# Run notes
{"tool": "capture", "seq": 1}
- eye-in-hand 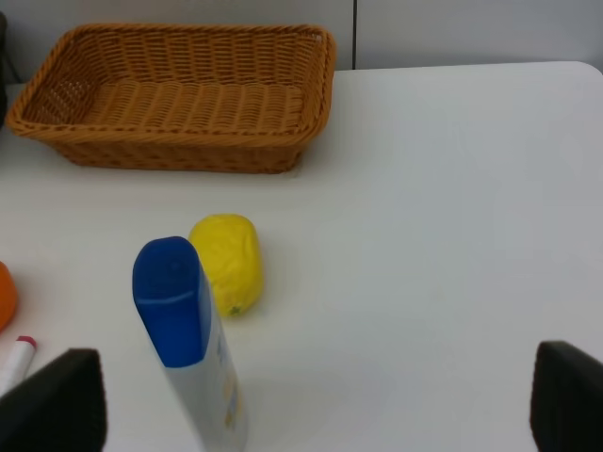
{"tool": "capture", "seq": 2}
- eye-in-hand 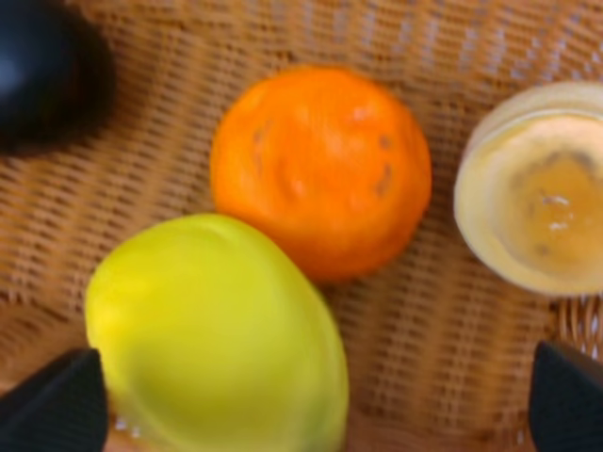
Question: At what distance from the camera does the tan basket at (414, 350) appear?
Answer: The depth of the tan basket at (414, 350) is 22.6 cm.

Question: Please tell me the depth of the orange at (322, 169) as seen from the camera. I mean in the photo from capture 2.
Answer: From where the picture was taken, the orange at (322, 169) is about 17.7 cm away.

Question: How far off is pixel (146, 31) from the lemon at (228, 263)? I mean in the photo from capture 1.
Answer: Measured in 3D, the distance from the lemon at (228, 263) to pixel (146, 31) is 34.0 cm.

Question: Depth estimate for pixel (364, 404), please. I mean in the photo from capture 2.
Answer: The depth of pixel (364, 404) is 22.3 cm.

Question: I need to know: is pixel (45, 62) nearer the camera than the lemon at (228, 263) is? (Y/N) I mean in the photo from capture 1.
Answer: N.

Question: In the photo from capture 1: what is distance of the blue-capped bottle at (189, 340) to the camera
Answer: The blue-capped bottle at (189, 340) has a depth from the camera of 26.3 cm.

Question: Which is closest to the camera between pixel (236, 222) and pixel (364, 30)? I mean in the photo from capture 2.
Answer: Between pixel (236, 222) and pixel (364, 30), the one more in the foreground is pixel (236, 222).

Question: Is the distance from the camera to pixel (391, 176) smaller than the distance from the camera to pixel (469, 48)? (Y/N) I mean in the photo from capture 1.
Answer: Y.

